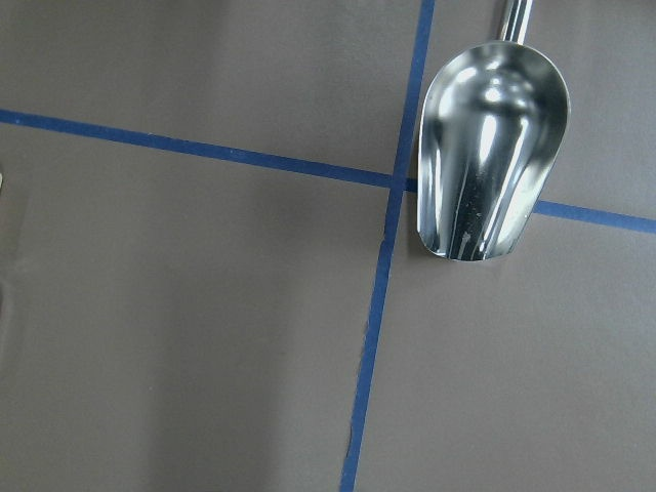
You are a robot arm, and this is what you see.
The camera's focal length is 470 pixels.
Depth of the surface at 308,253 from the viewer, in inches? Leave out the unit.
13.8
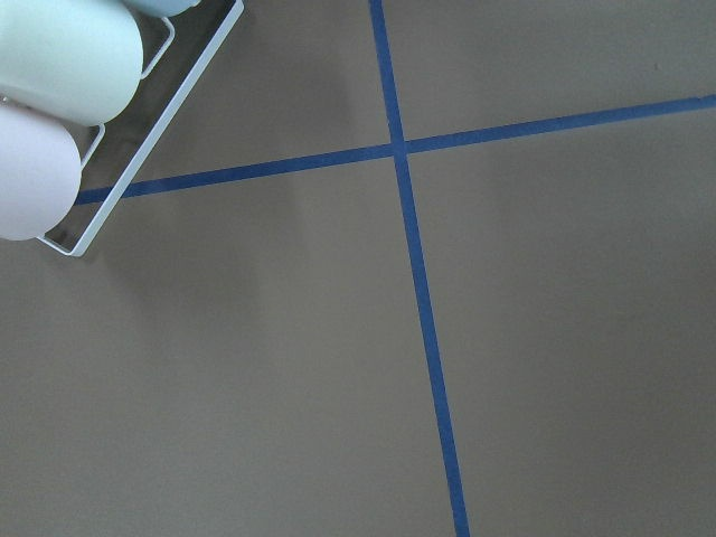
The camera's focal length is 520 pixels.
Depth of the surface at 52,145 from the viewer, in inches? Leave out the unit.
11.0
